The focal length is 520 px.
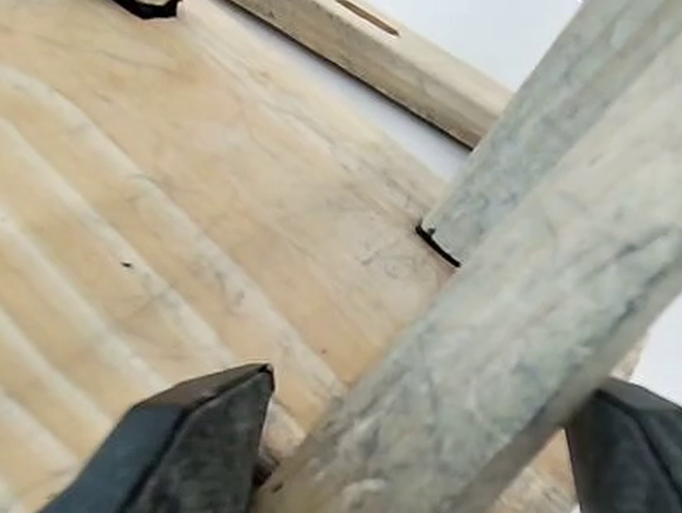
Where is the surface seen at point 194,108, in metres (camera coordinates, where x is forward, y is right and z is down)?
(0.159, -0.040, -0.040)

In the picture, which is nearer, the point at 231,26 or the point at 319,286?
the point at 319,286

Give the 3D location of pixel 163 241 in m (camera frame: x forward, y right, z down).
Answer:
(0.120, -0.038, -0.003)

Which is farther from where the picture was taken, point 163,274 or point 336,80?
point 336,80

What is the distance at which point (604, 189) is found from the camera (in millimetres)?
74

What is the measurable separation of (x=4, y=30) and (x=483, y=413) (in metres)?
0.16

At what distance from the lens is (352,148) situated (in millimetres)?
171

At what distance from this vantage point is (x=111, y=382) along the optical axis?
9.3 cm

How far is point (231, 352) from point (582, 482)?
2.69 inches

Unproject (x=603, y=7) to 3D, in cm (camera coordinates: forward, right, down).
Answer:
(12.2, 5.9, -5.6)

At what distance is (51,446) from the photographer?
83mm

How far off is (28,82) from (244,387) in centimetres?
10.7

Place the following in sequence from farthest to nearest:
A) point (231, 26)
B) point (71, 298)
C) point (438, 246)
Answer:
1. point (231, 26)
2. point (438, 246)
3. point (71, 298)

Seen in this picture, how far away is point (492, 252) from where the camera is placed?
81 mm

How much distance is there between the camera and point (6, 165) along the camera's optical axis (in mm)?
121

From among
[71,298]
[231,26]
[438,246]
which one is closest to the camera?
[71,298]

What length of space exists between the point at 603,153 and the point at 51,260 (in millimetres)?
101

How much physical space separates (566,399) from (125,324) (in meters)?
0.08

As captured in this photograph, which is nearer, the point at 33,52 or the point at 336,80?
the point at 33,52

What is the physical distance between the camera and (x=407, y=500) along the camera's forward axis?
7.0 centimetres

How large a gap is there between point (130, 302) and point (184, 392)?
38 mm

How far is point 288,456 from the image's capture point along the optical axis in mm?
92

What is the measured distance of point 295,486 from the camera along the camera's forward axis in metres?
0.08
